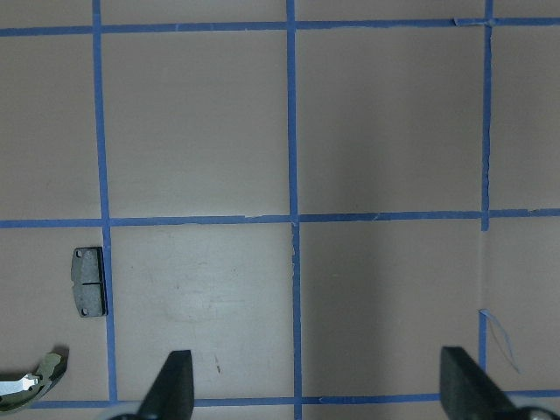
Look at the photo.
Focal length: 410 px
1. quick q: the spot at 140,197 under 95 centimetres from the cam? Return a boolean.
True
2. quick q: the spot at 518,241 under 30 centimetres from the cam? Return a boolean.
False
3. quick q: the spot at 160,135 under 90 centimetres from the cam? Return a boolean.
True
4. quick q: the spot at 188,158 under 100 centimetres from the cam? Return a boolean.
True
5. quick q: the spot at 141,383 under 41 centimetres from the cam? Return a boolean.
False
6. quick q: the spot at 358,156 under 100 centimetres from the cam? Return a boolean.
True
